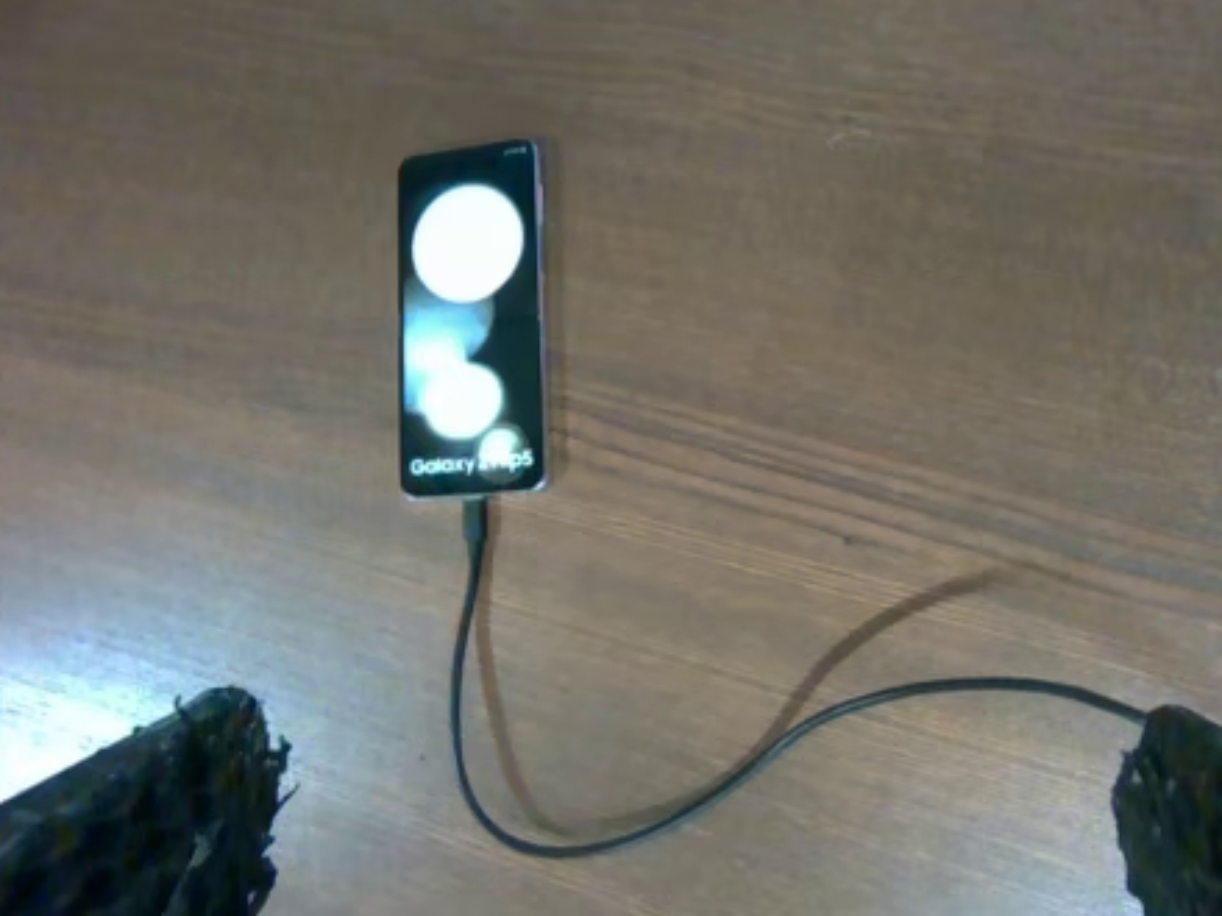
Sanity check: how long is the phone really? Measure in centimetres. No need to be exact. Say it as you would aloud.
Answer: Sixteen centimetres.
Please tell me whether the phone or the long thin black charger is farther from the camera.
Answer: The phone.
